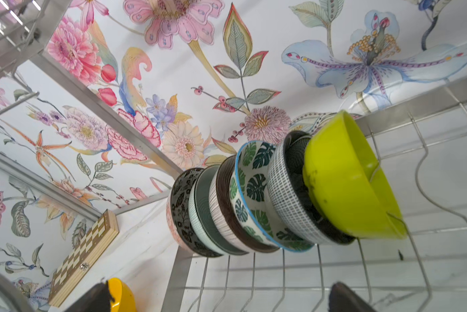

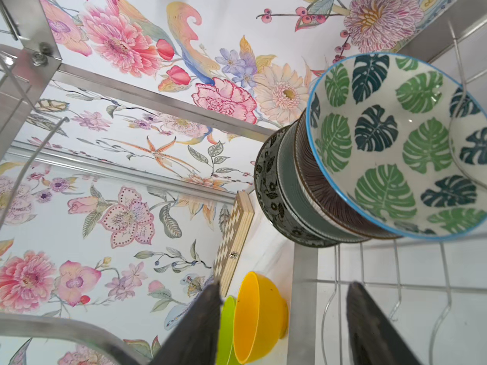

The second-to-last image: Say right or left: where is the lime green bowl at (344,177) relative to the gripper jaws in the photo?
right
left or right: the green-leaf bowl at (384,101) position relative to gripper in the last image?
right
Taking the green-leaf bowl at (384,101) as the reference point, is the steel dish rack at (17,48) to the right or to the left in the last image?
left
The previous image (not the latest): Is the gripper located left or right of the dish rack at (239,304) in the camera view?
left
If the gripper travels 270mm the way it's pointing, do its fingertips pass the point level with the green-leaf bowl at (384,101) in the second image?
Yes
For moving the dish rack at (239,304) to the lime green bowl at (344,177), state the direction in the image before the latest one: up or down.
up
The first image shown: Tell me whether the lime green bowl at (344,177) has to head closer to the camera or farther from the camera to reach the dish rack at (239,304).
farther
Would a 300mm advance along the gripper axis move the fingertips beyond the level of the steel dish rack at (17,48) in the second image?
Yes
